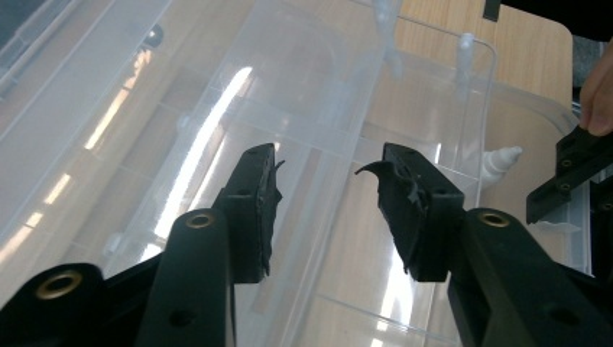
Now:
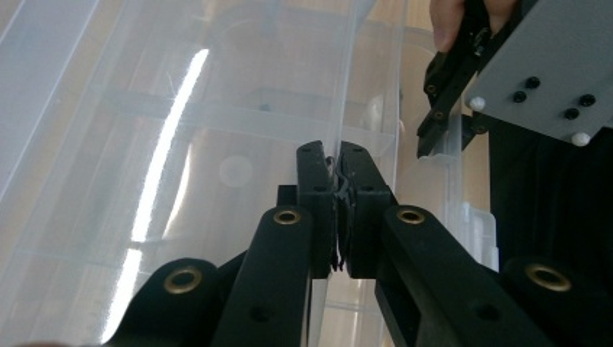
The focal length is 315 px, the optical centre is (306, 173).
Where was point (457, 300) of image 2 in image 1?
on the gripper
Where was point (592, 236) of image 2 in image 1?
out of view
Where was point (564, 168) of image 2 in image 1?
out of view
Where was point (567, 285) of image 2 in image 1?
on the gripper
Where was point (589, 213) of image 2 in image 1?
out of view
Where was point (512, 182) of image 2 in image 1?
hidden
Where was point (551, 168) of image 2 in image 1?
out of view
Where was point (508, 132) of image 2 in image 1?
hidden
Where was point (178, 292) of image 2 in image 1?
on the gripper
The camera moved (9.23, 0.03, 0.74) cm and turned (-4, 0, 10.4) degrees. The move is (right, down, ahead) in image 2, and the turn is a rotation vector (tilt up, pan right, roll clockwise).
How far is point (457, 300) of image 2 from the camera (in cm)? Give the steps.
Same point in image 1: it moves with the camera, so can't triangulate
Estimated depth ≈ 5.2 cm
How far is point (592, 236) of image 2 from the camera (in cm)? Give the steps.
Same point in image 1: out of view, so can't triangulate
Estimated depth ≈ 28.0 cm
